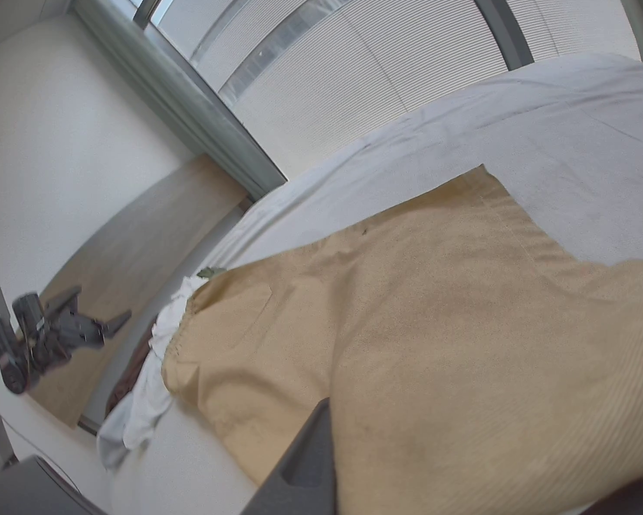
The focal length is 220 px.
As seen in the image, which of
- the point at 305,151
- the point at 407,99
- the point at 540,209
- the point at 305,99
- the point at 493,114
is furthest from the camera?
the point at 305,151

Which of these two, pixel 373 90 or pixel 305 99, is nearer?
pixel 373 90

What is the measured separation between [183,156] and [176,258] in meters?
0.691

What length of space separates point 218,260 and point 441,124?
0.792m

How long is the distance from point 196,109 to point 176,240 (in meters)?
0.732

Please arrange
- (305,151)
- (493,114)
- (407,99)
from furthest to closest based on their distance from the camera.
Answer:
(305,151) > (407,99) > (493,114)

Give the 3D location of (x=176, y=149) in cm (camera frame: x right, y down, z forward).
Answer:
(-90.0, -68.1, 121.6)

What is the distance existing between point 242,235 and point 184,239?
470 mm

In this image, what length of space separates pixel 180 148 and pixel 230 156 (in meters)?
0.361

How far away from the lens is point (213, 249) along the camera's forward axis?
3.658 ft

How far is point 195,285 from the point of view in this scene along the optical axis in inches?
20.74

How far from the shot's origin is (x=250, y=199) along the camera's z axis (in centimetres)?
145.6

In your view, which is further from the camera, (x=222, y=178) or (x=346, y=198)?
(x=222, y=178)

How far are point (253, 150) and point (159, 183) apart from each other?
0.545 metres

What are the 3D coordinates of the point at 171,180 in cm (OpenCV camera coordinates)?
(-81.3, -42.6, 108.2)

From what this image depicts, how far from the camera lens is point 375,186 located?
360 mm

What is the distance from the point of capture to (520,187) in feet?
0.493

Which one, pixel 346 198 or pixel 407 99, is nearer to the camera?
pixel 346 198

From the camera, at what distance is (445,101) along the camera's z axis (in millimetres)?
595

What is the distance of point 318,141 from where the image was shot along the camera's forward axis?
118.8 cm

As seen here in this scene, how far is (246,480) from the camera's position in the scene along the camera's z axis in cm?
11.2

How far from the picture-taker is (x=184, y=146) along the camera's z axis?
49.69 inches

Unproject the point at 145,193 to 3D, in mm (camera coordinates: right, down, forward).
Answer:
(-882, -338, 967)
